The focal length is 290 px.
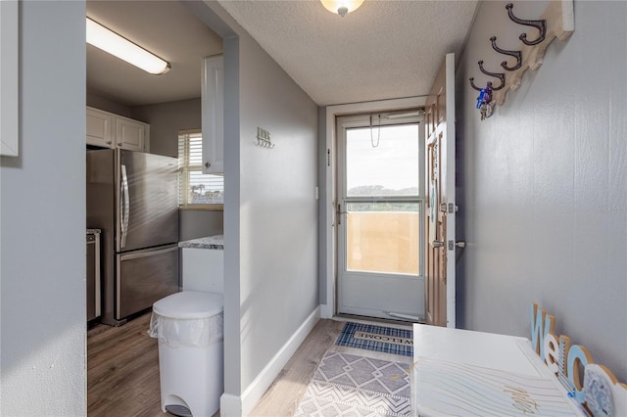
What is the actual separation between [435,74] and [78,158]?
7.51 feet

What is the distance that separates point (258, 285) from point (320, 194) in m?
1.44

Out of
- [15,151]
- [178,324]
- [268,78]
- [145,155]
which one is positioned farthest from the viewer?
[145,155]

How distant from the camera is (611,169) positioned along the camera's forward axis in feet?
1.77

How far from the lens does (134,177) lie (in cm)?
291

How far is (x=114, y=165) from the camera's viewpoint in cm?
280

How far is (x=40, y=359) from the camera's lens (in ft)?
2.12

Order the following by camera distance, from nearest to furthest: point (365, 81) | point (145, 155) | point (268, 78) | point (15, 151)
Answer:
point (15, 151), point (268, 78), point (365, 81), point (145, 155)

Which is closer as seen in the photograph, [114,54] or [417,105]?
[114,54]

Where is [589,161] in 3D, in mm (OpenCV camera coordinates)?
(572, -99, 604)

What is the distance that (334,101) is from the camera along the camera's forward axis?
2832mm

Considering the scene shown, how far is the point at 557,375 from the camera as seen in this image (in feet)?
2.10

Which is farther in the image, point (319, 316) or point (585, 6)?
point (319, 316)

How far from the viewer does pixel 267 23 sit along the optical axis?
1.57 meters

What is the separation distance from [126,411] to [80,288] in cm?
143

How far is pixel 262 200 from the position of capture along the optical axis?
1.83m

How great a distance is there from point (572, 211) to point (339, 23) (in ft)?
4.66

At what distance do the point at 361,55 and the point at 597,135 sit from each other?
1.60 m

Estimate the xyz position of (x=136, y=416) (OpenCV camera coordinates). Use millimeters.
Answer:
(-993, 1169, 1634)

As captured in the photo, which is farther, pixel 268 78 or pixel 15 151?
pixel 268 78

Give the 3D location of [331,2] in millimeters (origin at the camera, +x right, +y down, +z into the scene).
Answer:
(79, -896, 1265)

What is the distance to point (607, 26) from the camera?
54 cm

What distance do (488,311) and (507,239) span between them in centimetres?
45
